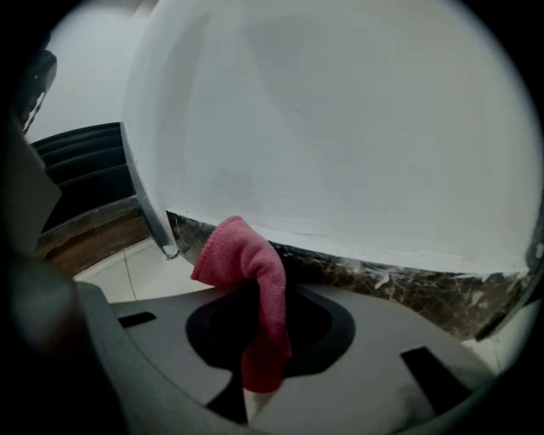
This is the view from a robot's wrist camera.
1. What is the true 3D distance from the point at (274, 290) to the point at (305, 200)? Reply in plain English.
Close to 3.1 inches.
2. Find the distance between the point at (215, 253) and the dark marbled baseboard seen at (383, 279). Reply in plain English.
5.5 inches or so.
3. Of the point at (256, 105) and the dark marbled baseboard seen at (383, 279), which lies nearer to the camera? Reply in plain English.
The dark marbled baseboard seen at (383, 279), I think.
4. Estimate the camera's range to the cloth seen at (270, 293). Reply in plain English.
I'd say 3.6 inches.
5. Tell me how far it is between the point at (256, 105) and the cloth seen at (270, 293). Reply in plain English.
Around 6.5 inches.
6. What is the depth value of the point at (268, 197)? Reply in plain English.
Close to 4.8 inches.
